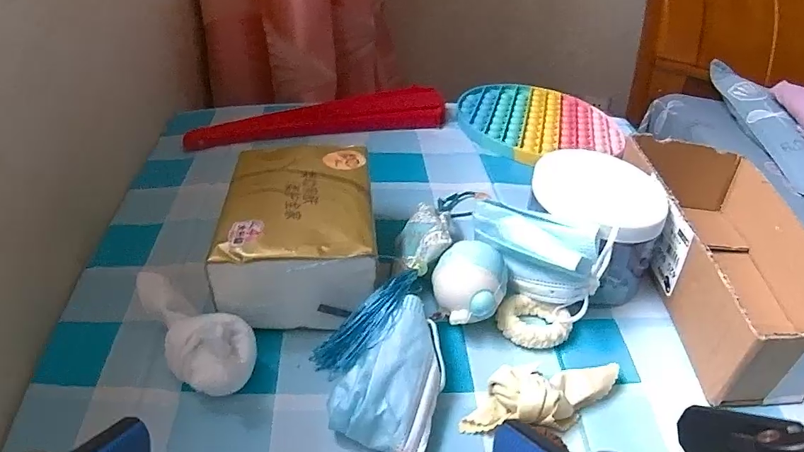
What is the depth value of the blue face mask near <554, 262> in cm? Digits only.
=> 28.0
I need the width of the gold tissue pack near <294, 233>. Use cm. Digits only.
=> 9.2
From the camera's point of view, is the knotted yellow cloth near <523, 396> or the red fan near <405, 108> farther away?
=> red fan
For the log: distance between the gold tissue pack near <294, 233> and the knotted yellow cloth near <523, 396> in cm? Digits only.
=> 15.4
